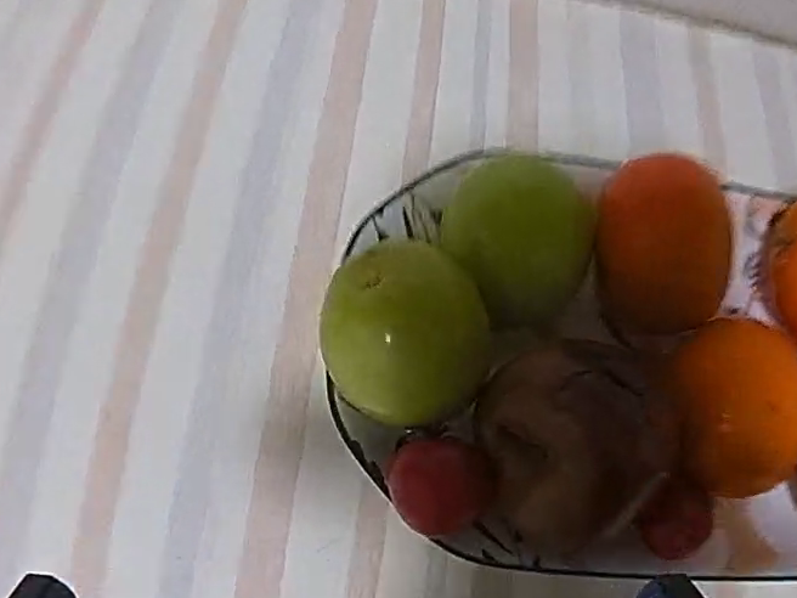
Prompt: 30 mm wide hole, the green fruit seen at (403, 321) pass or not
Yes or no?
Response: no

Prompt: Where along the depth axis is the green fruit seen at (403, 321), counting from the camera (mm)? Number only.
Response: 213

Prompt: What's the camera's distance to the oval floral plate (mm)? Number only.
Response: 243

